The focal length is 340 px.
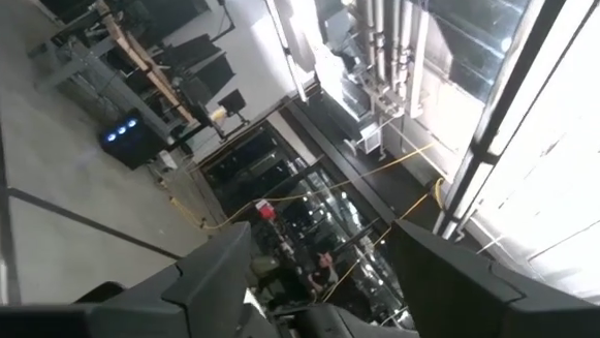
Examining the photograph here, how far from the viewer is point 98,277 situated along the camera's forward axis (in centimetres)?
208.4

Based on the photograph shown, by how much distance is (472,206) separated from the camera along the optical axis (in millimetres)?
2904

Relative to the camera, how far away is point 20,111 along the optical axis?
2.446 metres

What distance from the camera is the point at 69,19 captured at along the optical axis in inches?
167.65

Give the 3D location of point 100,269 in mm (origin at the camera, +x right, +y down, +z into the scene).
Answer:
(-1318, 662, 2160)

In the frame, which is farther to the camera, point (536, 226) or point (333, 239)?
point (333, 239)

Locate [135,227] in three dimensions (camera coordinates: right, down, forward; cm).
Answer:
(-149.3, 53.5, 299.1)

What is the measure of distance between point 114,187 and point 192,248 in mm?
1213

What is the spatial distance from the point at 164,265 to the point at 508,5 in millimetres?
3158

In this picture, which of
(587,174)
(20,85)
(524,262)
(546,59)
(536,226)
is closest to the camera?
(546,59)

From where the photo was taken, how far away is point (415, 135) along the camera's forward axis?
425.6cm

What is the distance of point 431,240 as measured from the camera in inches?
3.47

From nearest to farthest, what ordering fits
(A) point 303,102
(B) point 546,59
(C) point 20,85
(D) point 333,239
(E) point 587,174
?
(B) point 546,59 → (E) point 587,174 → (C) point 20,85 → (D) point 333,239 → (A) point 303,102

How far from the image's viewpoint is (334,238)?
4.762 metres

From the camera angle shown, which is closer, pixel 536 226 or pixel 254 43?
pixel 536 226

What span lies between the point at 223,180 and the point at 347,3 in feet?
10.939

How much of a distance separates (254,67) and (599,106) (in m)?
4.199

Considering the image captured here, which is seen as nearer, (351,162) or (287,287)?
(287,287)

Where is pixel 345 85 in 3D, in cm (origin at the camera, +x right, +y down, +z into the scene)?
(64.3, -118.8, 478.0)

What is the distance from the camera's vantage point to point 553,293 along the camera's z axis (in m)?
0.061

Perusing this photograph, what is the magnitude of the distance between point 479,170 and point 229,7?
3.846 meters

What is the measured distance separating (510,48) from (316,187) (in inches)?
148.21

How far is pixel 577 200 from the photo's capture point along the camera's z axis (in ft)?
8.582
